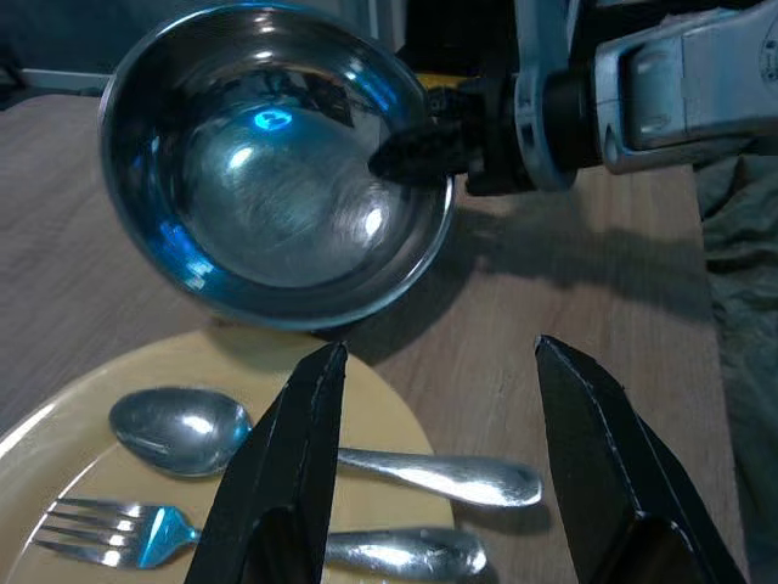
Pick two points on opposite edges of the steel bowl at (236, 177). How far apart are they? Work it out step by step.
Actual size ≈ 15.8 cm
Endpoints: (118, 214), (408, 126)
Size in pixels = √((408 - 118)² + (214 - 126)²) = 303 px
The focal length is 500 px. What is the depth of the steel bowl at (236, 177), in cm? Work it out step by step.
Distance from the camera = focal length × actual size / size in pixels = 500 × 15.8 / 303 = 26.1 cm
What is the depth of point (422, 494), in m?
0.19
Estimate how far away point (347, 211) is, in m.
0.28
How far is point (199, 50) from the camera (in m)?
0.25
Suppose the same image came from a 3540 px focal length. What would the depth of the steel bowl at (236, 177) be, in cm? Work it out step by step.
Distance from the camera = focal length × actual size / size in pixels = 3540 × 15.8 / 303 = 184.6 cm
